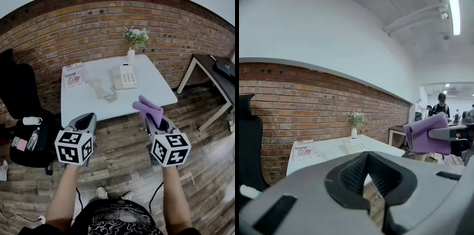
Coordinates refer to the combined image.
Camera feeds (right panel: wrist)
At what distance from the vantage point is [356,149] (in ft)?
1.80

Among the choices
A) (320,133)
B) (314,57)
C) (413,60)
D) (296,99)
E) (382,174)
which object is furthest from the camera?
(413,60)

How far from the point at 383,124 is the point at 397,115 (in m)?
0.62

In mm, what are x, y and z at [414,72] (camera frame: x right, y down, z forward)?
(2075, -1652, 2024)

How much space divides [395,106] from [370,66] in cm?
107.5

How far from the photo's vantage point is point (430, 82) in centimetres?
168.3

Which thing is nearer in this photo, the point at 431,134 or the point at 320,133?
the point at 431,134

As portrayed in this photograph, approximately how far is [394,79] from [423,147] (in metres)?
1.43

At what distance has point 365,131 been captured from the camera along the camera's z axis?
1.10 m

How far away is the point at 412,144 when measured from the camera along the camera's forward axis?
0.593 feet

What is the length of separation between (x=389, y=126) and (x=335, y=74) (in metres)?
1.35

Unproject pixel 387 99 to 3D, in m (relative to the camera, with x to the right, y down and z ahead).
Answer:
(0.595, -0.347, 1.366)

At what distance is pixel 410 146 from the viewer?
0.632 feet

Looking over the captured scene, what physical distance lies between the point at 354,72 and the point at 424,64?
9.599 ft

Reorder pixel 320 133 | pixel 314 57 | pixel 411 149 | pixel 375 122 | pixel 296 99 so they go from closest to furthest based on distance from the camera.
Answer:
pixel 411 149, pixel 314 57, pixel 296 99, pixel 320 133, pixel 375 122

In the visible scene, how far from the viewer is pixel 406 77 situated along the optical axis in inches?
62.02

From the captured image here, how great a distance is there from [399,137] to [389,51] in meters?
2.06

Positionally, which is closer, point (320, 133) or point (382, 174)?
point (382, 174)

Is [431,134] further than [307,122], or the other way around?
[307,122]

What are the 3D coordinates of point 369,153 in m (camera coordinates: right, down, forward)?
(0.016, 0.050, 0.099)

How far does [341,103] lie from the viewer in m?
0.85

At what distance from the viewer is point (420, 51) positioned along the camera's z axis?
146.4 cm

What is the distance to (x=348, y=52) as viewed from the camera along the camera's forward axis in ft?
2.15
